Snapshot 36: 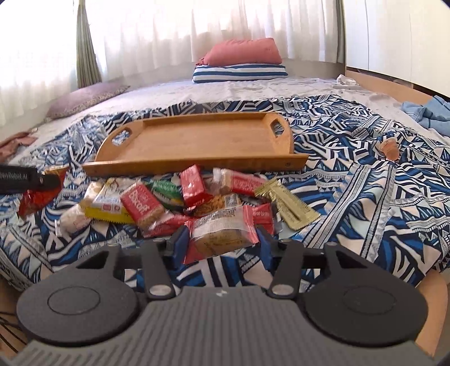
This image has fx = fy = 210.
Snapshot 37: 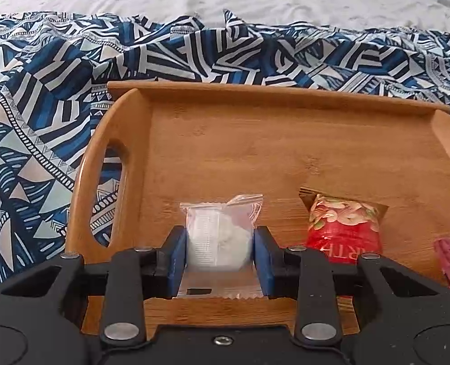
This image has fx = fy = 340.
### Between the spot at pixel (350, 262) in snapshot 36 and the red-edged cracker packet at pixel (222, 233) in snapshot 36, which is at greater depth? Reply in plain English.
The red-edged cracker packet at pixel (222, 233) in snapshot 36 lies farther out.

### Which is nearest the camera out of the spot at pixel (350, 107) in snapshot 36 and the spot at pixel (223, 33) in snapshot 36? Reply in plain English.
That would be the spot at pixel (350, 107) in snapshot 36.

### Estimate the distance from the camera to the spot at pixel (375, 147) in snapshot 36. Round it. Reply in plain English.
Somewhere near 34 centimetres.

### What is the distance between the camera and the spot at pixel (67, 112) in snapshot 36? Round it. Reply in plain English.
Estimated at 105 centimetres.

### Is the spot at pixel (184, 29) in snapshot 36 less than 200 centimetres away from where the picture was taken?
Yep

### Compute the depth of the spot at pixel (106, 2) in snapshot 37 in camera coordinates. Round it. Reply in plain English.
About 49 centimetres from the camera.

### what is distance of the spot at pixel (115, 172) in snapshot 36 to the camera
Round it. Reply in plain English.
Looks like 32 centimetres.

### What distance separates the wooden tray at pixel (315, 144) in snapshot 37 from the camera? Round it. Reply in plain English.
I'd say 28 centimetres.

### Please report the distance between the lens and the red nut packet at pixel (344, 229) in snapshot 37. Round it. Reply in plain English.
The red nut packet at pixel (344, 229) in snapshot 37 sits about 19 centimetres away.

